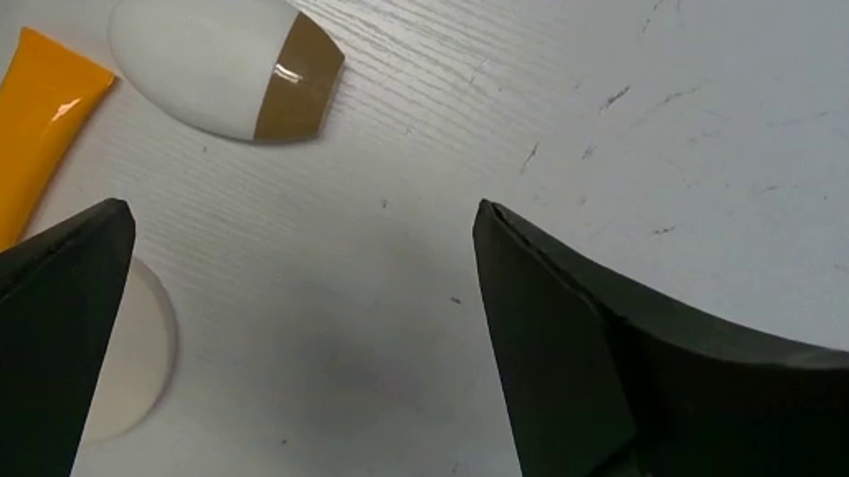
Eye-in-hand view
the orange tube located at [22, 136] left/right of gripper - left
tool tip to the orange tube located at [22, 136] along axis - 92 millimeters
